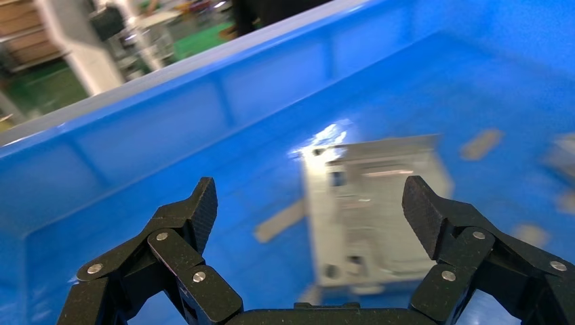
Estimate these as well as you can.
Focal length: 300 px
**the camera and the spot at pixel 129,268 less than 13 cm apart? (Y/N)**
Y

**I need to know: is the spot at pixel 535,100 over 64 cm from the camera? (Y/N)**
N

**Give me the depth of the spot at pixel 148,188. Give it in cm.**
29.5 cm

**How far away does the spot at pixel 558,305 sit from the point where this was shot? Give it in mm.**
79 mm

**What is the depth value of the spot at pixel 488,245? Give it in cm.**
9.8 cm

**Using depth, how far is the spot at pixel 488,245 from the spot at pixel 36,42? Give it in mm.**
3866 mm

